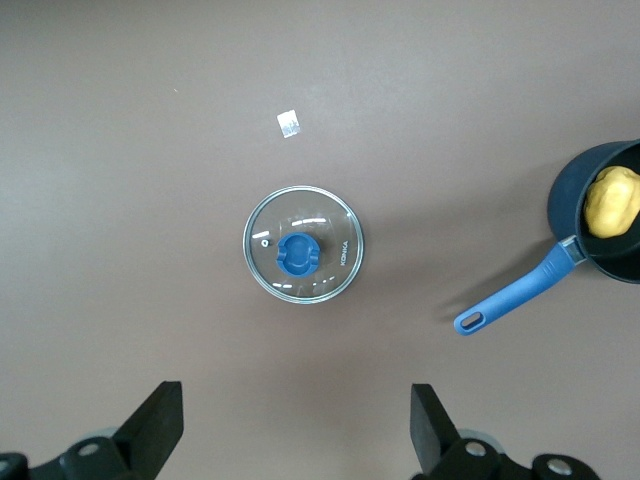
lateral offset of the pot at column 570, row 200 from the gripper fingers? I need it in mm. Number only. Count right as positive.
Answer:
+302
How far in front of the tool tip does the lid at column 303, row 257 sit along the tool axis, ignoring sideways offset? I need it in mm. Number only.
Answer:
346
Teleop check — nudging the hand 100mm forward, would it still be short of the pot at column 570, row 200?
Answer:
Yes
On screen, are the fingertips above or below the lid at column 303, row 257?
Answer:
Below
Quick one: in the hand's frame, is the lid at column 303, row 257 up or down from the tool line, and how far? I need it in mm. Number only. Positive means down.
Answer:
-15
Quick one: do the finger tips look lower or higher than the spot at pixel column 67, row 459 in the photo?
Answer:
Higher
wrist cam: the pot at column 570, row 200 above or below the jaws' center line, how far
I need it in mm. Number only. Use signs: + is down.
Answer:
-88
